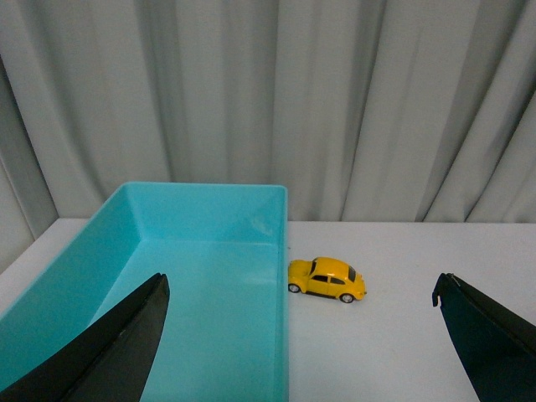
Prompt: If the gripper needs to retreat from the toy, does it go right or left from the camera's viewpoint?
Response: Left.

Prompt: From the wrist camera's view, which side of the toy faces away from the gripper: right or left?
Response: Right.

